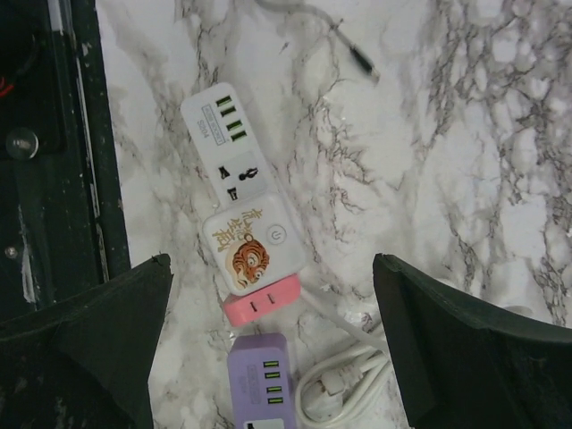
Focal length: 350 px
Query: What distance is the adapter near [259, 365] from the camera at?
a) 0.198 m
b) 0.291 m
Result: b
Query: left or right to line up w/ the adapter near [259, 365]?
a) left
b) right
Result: a
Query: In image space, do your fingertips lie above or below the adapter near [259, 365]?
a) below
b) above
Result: b
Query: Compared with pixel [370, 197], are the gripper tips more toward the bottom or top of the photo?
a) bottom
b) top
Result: a
